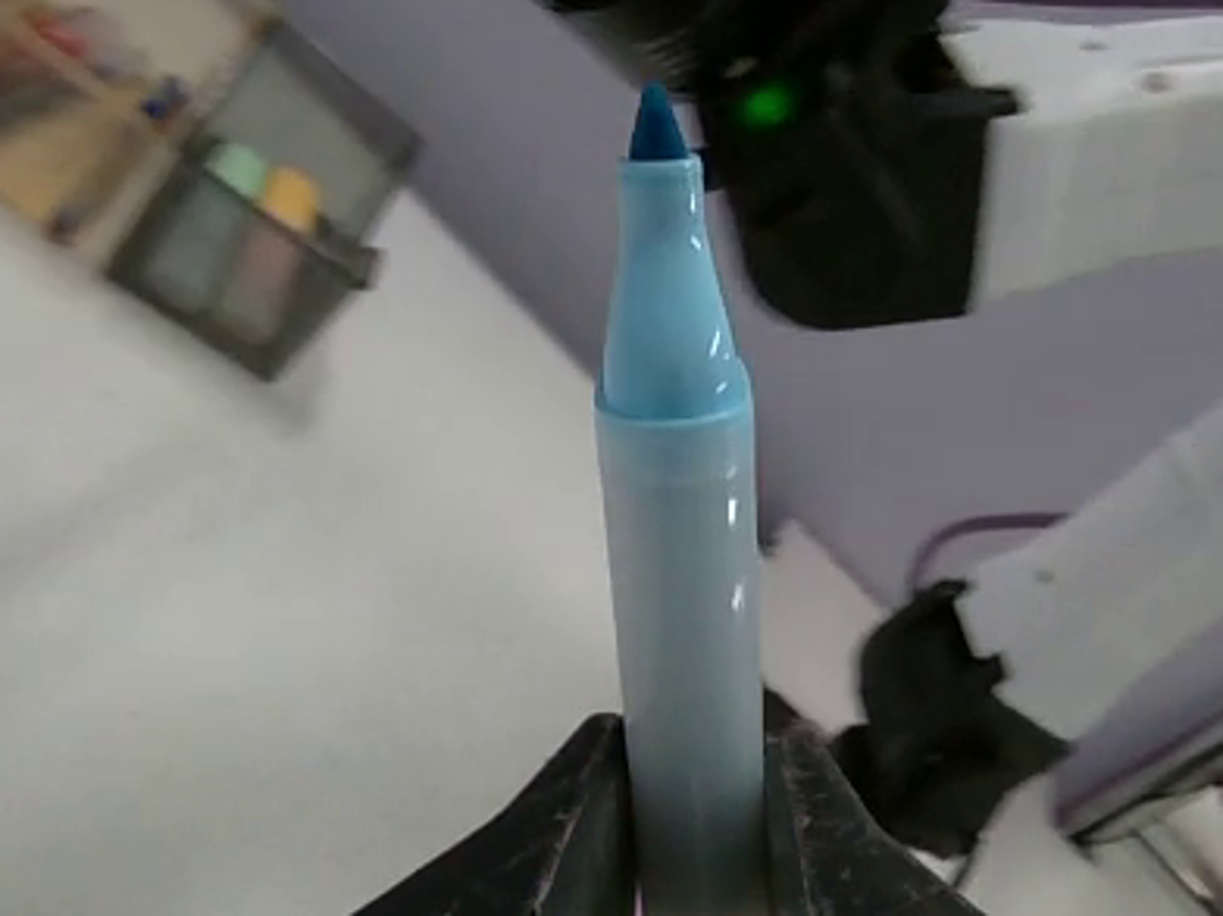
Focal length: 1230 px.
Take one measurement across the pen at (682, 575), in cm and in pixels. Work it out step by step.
Real size ≈ 1.4 cm
Edges: (611, 578), (758, 572)
Size in the image = √((758 − 611)² + (578 − 572)²) = 147 px
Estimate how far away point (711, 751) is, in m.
0.119
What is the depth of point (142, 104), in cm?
50.5
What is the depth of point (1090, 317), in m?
0.720
